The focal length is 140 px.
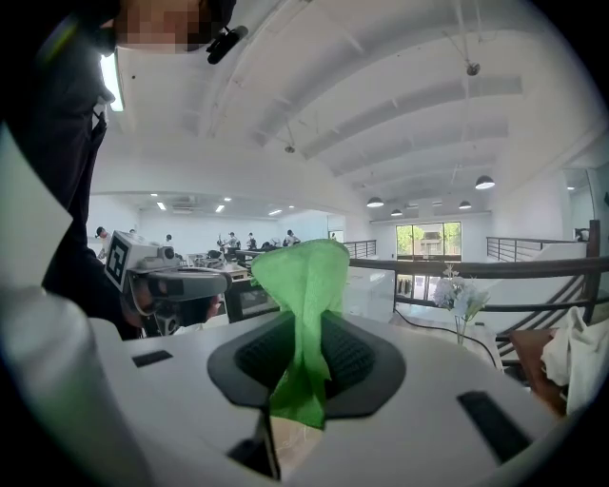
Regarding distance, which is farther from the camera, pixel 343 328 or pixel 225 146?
pixel 225 146

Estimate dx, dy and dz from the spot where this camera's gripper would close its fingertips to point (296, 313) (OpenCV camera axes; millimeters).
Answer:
(-2, 1, -5)

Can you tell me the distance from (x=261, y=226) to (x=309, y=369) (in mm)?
5704

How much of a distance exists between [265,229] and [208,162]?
3317mm

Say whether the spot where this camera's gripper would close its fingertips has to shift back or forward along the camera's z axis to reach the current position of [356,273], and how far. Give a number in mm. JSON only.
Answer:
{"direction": "forward", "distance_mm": 498}

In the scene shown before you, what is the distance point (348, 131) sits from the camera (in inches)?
107.93

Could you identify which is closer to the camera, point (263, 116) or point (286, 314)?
point (286, 314)

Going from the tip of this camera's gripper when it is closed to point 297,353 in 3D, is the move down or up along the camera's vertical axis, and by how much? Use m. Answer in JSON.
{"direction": "down", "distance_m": 0.033}

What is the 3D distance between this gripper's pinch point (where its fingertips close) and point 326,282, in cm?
3.1

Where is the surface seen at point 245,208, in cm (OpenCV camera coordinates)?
(-234.6, -125.2, 507.8)

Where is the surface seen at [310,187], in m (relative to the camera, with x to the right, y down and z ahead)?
(0.059, -1.503, 3.839)

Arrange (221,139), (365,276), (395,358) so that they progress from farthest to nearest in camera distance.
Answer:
1. (221,139)
2. (365,276)
3. (395,358)

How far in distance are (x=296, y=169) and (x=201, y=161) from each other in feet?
7.320

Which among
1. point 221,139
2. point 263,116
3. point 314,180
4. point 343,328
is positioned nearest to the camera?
point 343,328

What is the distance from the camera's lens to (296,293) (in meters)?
0.106

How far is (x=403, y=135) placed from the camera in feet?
8.565

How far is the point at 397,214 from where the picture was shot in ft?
17.659

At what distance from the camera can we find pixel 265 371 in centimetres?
6.5

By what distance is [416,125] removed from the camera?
2199 mm

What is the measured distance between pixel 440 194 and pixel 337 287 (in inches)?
254.08

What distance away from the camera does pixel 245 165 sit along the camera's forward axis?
2.711 meters

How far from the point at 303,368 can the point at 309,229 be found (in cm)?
572.8

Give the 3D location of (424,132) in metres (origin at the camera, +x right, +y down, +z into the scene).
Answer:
(2.716, -2.560, 2.313)

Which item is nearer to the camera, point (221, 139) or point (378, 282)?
point (378, 282)

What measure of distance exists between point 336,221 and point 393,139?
3.394m

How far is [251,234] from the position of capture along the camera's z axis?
522.9 centimetres

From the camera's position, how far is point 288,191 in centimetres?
341.4
